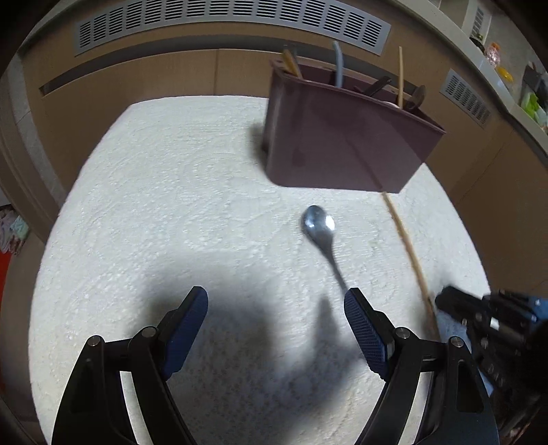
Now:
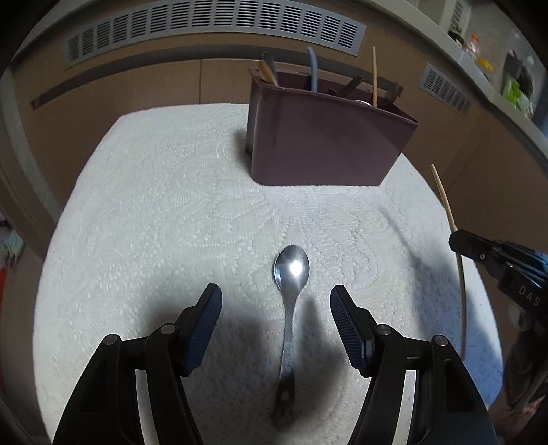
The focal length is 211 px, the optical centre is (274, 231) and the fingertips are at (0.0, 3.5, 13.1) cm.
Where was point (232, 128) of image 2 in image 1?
[248, 122]
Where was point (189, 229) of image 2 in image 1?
[197, 230]
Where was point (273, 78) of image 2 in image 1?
[297, 71]
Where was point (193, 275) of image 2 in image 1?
[199, 281]
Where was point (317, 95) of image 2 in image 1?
[344, 91]
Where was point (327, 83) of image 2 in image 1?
[352, 80]
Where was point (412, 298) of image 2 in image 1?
[426, 316]
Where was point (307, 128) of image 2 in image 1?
[331, 127]
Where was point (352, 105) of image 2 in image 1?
[379, 106]
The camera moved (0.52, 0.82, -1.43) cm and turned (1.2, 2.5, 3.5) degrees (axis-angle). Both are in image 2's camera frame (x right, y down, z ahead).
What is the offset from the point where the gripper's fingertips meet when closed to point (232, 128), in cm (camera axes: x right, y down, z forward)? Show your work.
Match in image 1: (248, 122)
Lens distortion: too large to triangulate
Depth by eye: about 27.6 cm
Right of the camera: about -6.1 cm
Down from the camera: about -14.9 cm
From the fingertips = (right, down, depth) - fingertips = (-6.1, -14.9, 27.6) - (0.0, 3.5, 13.1) = (-6.1, -18.4, 14.5) cm
Would the fingertips close on that exact spot? no
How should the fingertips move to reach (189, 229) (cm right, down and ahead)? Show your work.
Match in image 1: (197, 230)
Lens distortion: small
Without the rotation = (197, 230) rotated by (-1.2, -2.5, -3.5) degrees = (187, 240)
Parallax in y = 240 - 229 = 11 px
Pixels from centre = 240 - 231 = 9 px
Depth = (focal length * move down - pixels from centre * move ahead) / parallax = (211 * 0.82 - 9 * (-1.43)) / 11 = (173.02 - (-12.87)) / 11 = 185.89 / 11 = 16.9 cm
Right of the camera: about -7.2 cm
Down from the camera: about -0.2 cm
From the fingertips = (right, down, depth) - fingertips = (-7.2, -0.2, 16.9) - (0.0, 3.5, 13.1) = (-7.2, -3.7, 3.8) cm
Would the fingertips close on that exact spot? no
